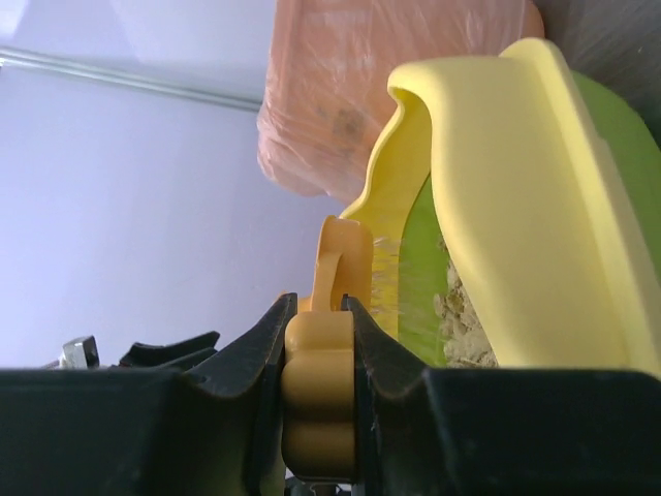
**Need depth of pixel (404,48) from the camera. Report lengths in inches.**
12.9

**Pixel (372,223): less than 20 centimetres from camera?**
nope

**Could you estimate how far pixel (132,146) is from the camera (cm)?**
95.3

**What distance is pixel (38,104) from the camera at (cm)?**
94.2

